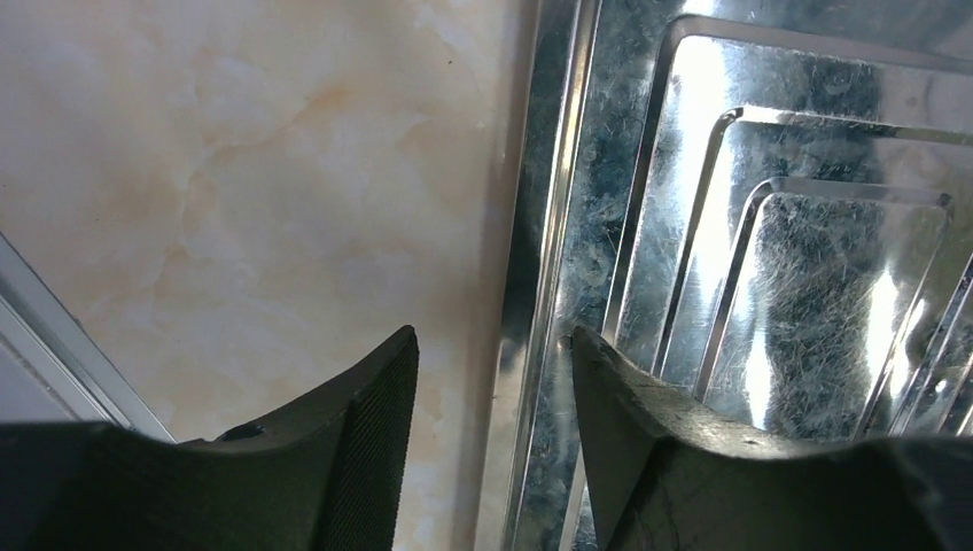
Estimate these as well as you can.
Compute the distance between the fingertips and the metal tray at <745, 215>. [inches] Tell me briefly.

That's about 3.9 in.

